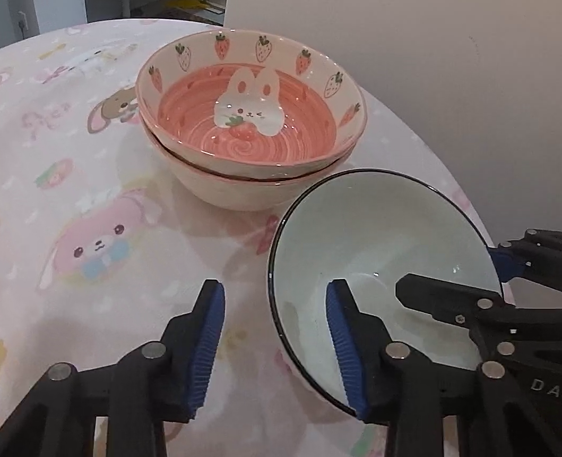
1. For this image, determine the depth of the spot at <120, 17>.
Approx. 152.9 centimetres
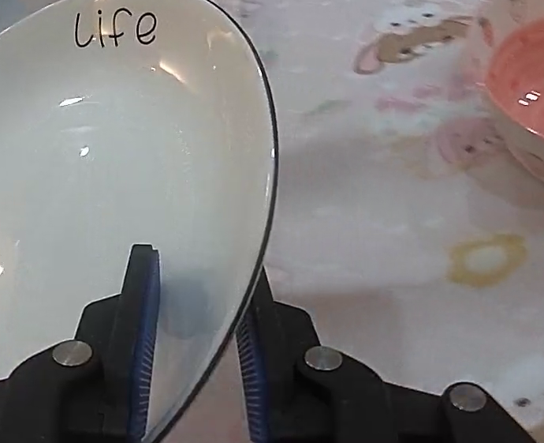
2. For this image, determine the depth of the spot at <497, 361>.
Approx. 17.9 centimetres
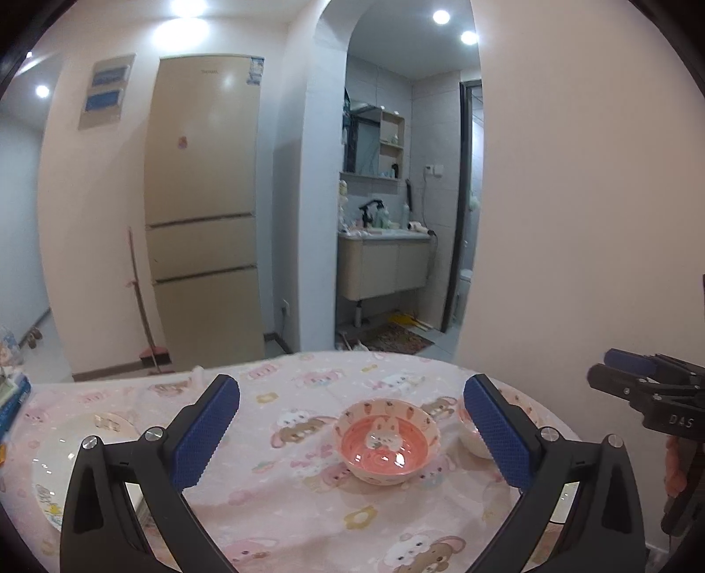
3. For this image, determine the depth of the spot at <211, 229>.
Approx. 105.4 centimetres
